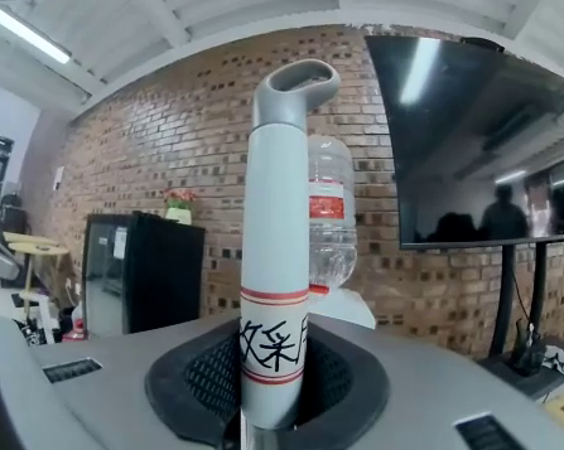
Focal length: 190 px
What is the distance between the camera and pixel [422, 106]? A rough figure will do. About 418 mm.
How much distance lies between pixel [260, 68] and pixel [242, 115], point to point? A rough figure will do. About 389 mm.
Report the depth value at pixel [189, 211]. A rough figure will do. About 937 mm.
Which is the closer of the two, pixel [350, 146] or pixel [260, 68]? Pixel [350, 146].
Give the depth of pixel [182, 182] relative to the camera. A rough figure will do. About 1025 mm.
